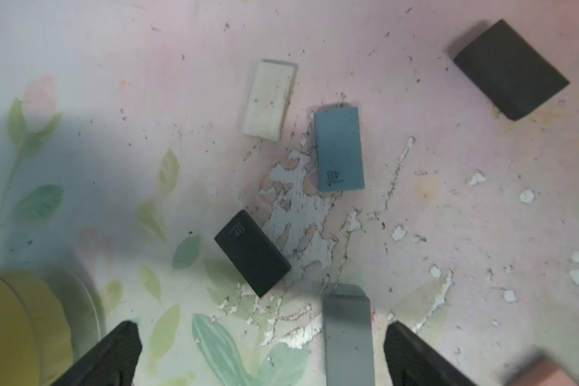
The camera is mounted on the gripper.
- How wide is the black eraser at pixel (243, 242), for grasping purposes? Measure in inches. Just the number.
= 1.0
- Tell me the width of the blue eraser at pixel (336, 123) in the real world. Measure in inches. Just the number.
= 0.9
- What's your best estimate of how long the blue eraser at pixel (336, 123) is? Measure in inches. Just the number.
= 1.7
